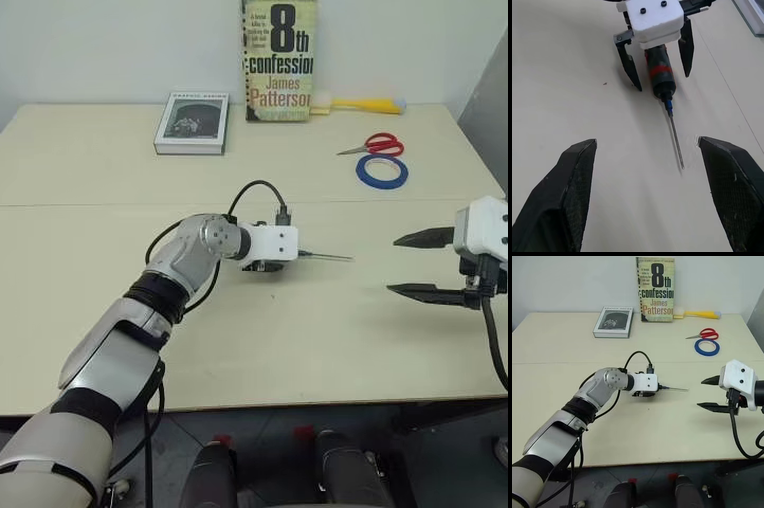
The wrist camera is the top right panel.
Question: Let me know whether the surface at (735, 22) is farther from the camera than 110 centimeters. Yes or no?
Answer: No

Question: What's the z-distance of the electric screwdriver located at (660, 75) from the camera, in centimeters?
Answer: ~28.5 centimeters

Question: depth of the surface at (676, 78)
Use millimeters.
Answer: ~329 millimeters

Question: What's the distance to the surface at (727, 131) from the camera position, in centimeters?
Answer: ~32.1 centimeters

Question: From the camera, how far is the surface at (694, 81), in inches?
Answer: ~13.4 inches

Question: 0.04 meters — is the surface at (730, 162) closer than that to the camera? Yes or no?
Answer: No

